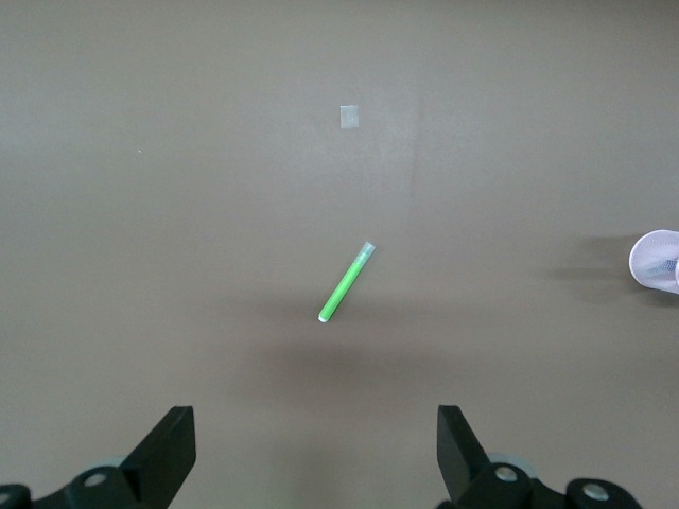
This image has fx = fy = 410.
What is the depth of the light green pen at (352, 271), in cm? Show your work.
Physical size ~ 13.2 cm
Endpoints: (320, 321), (371, 244)
Size in pixels = sqrt((371 - 320)**2 + (321 - 244)**2) = 92 px
Depth = focal length * physical size / size in pixels = 410 * 13.2 / 92 = 58.8 cm
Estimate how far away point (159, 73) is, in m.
0.571
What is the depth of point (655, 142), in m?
0.539
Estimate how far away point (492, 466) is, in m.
0.109
